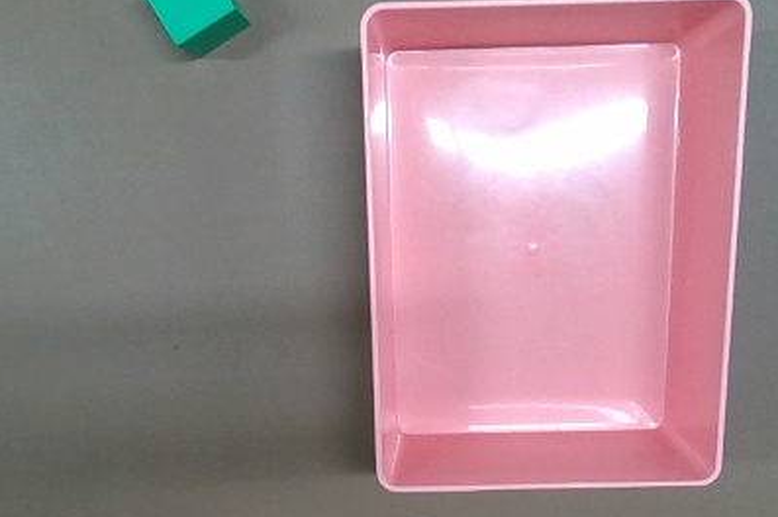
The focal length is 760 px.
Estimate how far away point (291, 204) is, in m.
0.59
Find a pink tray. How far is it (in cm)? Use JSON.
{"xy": [555, 138], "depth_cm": 57.2}
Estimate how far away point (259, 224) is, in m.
0.59
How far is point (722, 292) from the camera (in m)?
0.51
